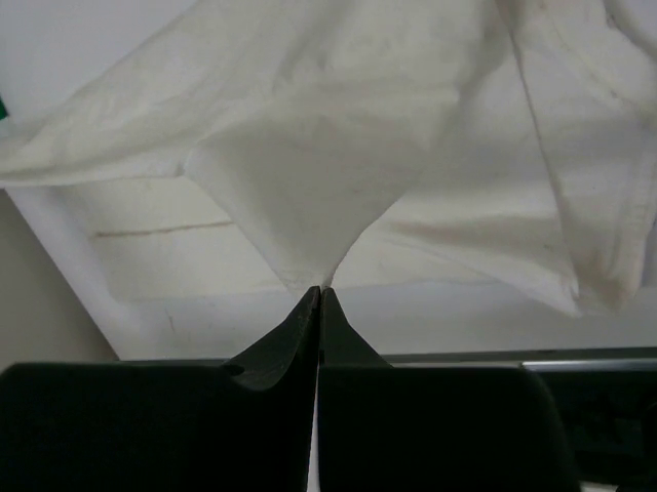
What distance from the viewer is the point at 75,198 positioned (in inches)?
22.31

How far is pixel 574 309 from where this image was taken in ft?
0.90

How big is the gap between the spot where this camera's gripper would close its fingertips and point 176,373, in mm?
116

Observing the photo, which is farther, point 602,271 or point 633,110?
point 602,271

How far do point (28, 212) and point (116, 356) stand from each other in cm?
32.3

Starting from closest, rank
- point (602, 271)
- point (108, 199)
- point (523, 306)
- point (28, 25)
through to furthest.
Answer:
1. point (602, 271)
2. point (523, 306)
3. point (28, 25)
4. point (108, 199)

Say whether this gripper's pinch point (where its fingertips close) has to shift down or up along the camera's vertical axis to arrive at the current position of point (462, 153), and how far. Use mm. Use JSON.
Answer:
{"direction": "up", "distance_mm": 78}

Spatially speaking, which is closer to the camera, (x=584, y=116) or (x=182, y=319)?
(x=584, y=116)

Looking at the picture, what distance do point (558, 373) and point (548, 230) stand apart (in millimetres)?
116

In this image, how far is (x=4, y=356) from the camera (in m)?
0.69

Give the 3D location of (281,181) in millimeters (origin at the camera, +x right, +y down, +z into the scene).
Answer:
(-48, -53, 349)

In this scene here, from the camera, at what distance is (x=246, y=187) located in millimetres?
365

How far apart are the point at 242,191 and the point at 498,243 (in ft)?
0.73

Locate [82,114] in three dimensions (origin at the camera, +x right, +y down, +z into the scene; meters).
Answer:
(-0.287, -0.145, 0.449)

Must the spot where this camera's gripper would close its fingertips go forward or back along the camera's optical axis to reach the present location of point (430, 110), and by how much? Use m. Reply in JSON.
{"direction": "forward", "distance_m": 0.112}

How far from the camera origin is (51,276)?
2.492ft

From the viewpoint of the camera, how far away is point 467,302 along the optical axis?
1.042 feet

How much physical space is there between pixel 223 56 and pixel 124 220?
299mm

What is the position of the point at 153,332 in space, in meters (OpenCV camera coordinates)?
(-0.296, 0.144, 0.644)

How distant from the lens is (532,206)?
0.848 feet

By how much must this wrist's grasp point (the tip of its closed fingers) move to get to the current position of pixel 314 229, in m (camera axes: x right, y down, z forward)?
(-0.014, -0.031, 0.207)

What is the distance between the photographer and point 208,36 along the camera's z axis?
1.063ft

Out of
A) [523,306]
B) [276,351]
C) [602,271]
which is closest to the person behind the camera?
[276,351]

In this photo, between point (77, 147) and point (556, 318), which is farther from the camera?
point (77, 147)

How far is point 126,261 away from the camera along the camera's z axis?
1.889 feet

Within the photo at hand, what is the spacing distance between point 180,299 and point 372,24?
434 millimetres

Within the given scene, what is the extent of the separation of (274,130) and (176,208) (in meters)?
0.19
